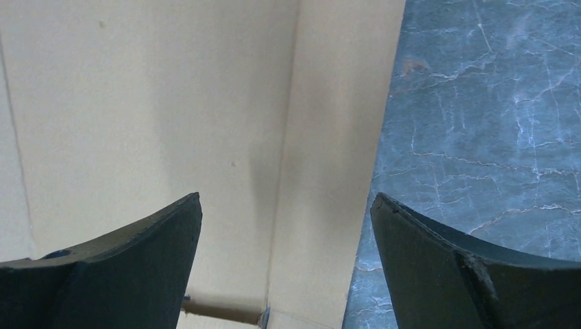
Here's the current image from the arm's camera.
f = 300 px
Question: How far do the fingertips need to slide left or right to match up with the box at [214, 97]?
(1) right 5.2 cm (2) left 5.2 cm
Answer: (2) left 5.2 cm

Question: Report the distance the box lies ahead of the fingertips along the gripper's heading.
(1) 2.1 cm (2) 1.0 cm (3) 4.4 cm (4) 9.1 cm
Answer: (4) 9.1 cm

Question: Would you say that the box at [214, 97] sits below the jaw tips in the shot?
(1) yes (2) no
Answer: (2) no

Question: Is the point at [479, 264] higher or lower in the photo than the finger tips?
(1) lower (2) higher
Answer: (1) lower

